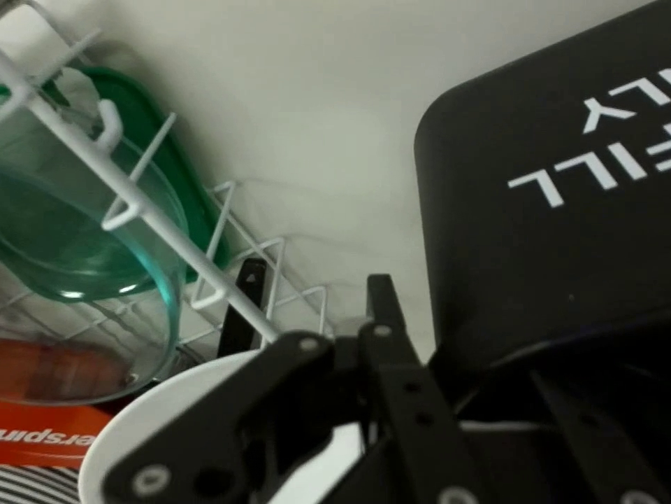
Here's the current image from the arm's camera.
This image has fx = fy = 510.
What distance is the white bowl at [129, 425] from the camera at?
Options: 17.3 cm | 29.9 cm

29.9 cm

Not the pixel distance, the real one: how far is the white bowl at [129, 425] from point [270, 164]?
Options: 17.4 cm | 35.6 cm

17.4 cm

checking depth order, point [270, 164] or the bin wall at [574, 246] nearer the camera?
Options: the bin wall at [574, 246] | point [270, 164]

the bin wall at [574, 246]

Need depth of point [583, 183] from the camera.
Options: 8.9 cm | 22.2 cm | 5.7 cm | 14.1 cm

14.1 cm

Depth estimate for point [625, 102], please.
Options: 15.9 cm | 10.3 cm | 6.7 cm | 24.5 cm

15.9 cm

How far does point [530, 67] lie from the point of view of this shot?
Options: 10.2 cm | 20.0 cm

20.0 cm

